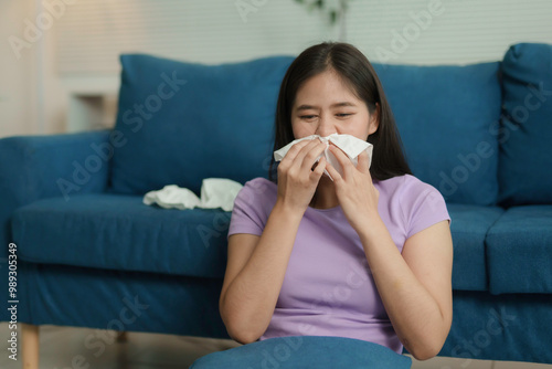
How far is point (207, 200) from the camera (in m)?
3.70
